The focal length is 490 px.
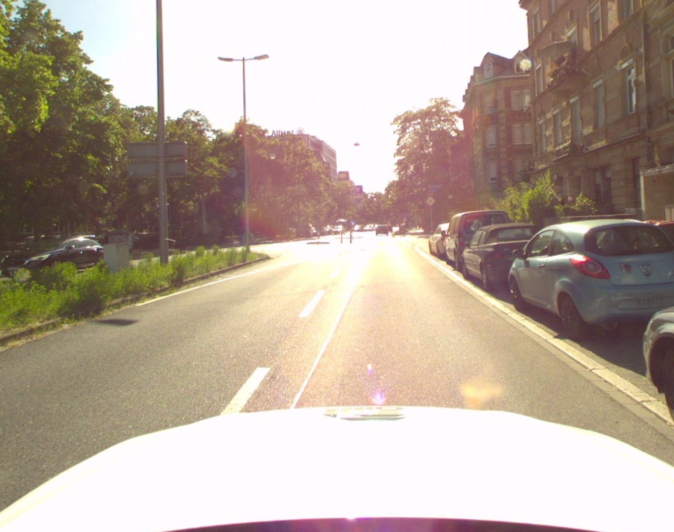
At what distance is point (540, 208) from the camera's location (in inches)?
826

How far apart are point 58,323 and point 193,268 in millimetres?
7228

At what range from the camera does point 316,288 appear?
39.2 feet

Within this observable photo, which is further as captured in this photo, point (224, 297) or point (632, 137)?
point (632, 137)

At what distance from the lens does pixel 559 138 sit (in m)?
27.0

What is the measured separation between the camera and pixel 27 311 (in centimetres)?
772

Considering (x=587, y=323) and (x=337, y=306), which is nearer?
(x=587, y=323)

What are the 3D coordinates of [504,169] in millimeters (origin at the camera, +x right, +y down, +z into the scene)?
(16930, -9611, 47869)

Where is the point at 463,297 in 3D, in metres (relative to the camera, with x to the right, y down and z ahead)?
(2.59, 0.62, 9.99)

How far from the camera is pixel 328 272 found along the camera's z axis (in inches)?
622

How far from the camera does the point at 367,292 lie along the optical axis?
36.5 ft

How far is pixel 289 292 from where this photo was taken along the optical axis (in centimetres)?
1133

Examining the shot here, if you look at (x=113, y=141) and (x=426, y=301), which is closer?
(x=426, y=301)

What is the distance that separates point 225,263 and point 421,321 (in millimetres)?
10394

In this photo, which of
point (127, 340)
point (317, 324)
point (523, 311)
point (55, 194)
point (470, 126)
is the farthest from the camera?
point (470, 126)

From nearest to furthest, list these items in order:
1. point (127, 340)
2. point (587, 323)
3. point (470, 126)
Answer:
1. point (587, 323)
2. point (127, 340)
3. point (470, 126)

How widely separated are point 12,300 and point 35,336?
1.42m

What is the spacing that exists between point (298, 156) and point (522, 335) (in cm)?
6070

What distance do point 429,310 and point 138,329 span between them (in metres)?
4.75

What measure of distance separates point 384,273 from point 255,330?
833 cm

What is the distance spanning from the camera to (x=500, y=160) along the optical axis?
48048 mm

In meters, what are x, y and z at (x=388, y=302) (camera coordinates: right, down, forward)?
(1.01, 0.68, 9.46)

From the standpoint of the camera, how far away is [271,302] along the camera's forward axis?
9.81 m
